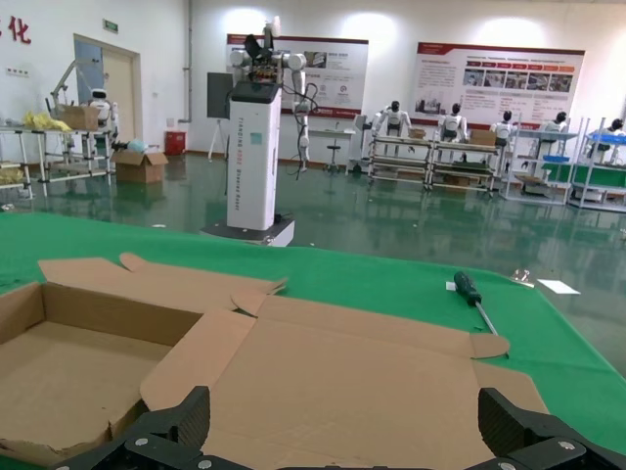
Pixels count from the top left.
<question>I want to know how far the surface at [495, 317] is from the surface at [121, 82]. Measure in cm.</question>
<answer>It comes to 669.7 cm.</answer>
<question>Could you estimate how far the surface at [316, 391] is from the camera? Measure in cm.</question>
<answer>The depth is 32.8 cm.</answer>
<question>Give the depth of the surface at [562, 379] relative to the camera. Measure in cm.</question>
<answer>Roughly 45.6 cm.</answer>
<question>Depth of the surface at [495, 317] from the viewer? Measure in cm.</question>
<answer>I'd estimate 58.9 cm.</answer>
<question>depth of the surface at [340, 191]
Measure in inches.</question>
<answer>214.4 in, roughly.</answer>
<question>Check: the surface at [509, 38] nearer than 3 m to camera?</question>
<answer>No.</answer>
